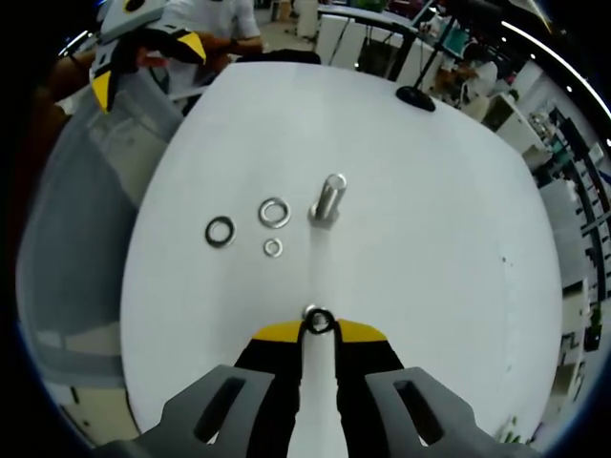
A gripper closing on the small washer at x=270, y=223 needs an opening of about 0.03 m.
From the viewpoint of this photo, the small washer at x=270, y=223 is 0.21 m away.
